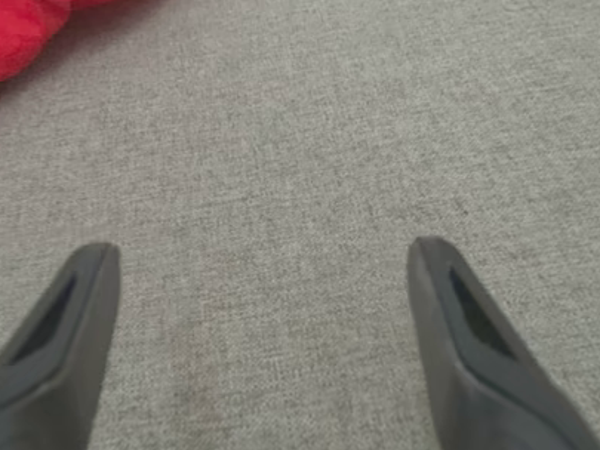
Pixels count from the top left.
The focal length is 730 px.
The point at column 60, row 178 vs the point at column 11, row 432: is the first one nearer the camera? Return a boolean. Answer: False
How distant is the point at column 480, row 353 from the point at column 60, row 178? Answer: Best guess: 15.0 centimeters.
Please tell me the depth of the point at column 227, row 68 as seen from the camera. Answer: It's roughly 23.3 centimeters from the lens.
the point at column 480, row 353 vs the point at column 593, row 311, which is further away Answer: Farther: the point at column 593, row 311
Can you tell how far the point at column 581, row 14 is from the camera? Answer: Depth: 23.0 centimeters.
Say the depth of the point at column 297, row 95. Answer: The point at column 297, row 95 sits about 21.6 centimeters away.
